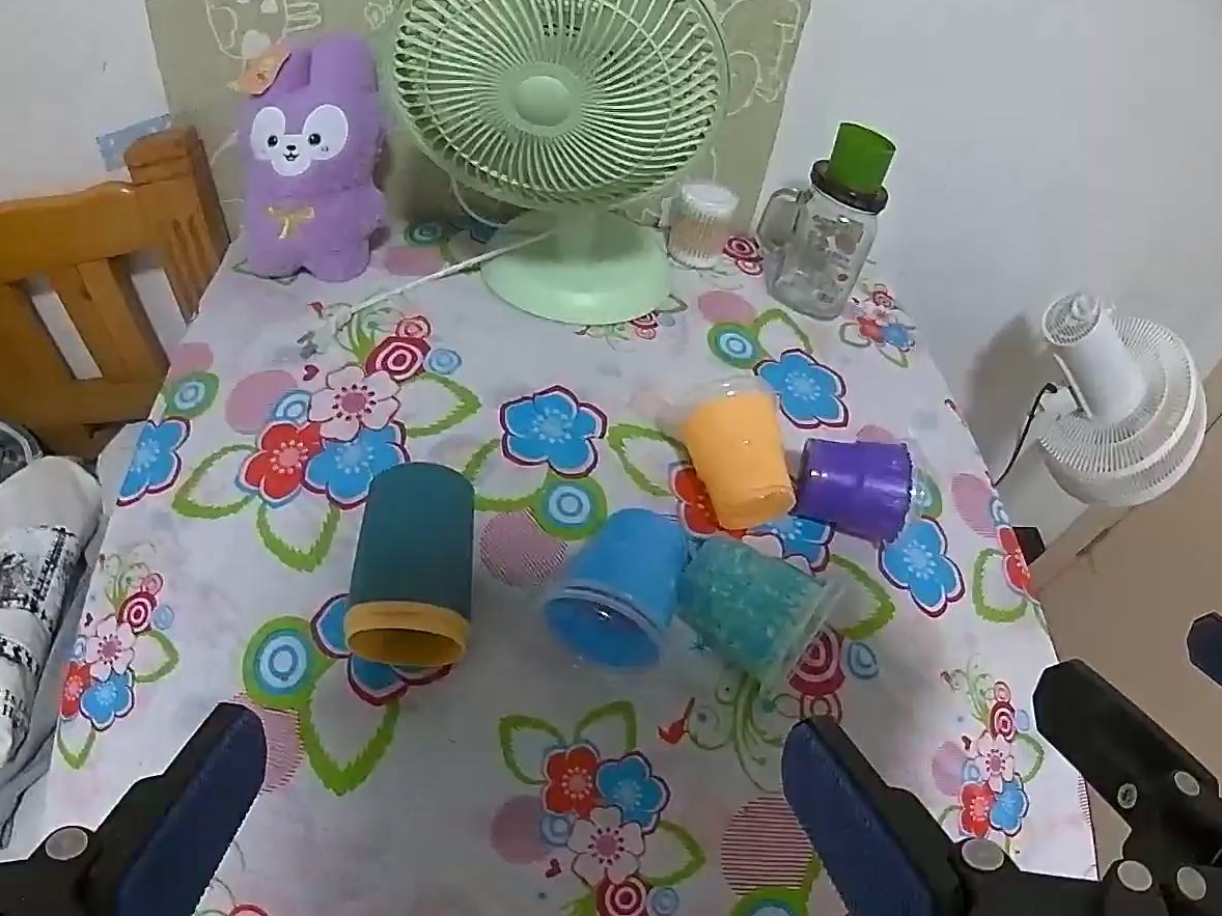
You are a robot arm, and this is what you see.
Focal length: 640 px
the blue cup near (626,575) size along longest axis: 9.3 cm.
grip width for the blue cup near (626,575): 6.1 cm.
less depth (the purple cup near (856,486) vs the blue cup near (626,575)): The blue cup.
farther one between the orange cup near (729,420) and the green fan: The orange cup.
